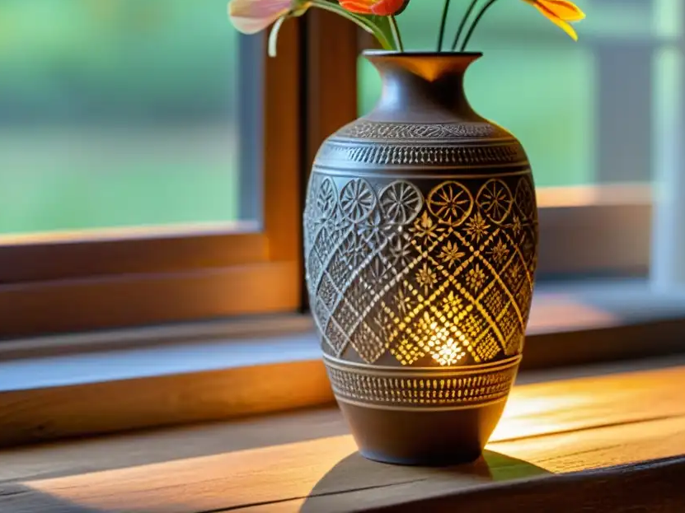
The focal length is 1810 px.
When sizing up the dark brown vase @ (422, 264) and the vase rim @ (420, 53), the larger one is the dark brown vase.
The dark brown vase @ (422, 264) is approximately 13 cm in width.
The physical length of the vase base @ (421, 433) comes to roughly 8 cm.
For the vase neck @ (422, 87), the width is 5 cm.
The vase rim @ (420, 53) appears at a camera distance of 108 cm.
